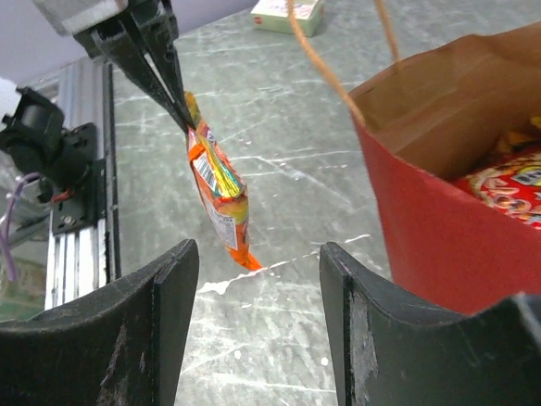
Q1. What's the 3D distance the point at 85,149 to the point at 284,326? Measure in inches.
A1. Approximately 17 inches.

Q2. Does the camera see the point at 157,355 from a shorter distance than the point at 71,95? Return a boolean.
A2. True

Q3. How far is the point at 71,95 located from the point at 278,120? Measure in inches.
A3. Approximately 16 inches.

Q4. Of the point at 444,193 and the point at 278,120, which is a longer way from the camera?
A4. The point at 278,120.

Q5. I want to know how far the point at 284,326 is from the camera. Measure in inches.
A5. Approximately 16 inches.

Q6. Can you measure the point at 444,193 to the point at 123,229? Measure in inches.
A6. Approximately 17 inches.

Q7. The point at 123,229 and the point at 85,149: which one is nearer to the camera?
A7. The point at 123,229.

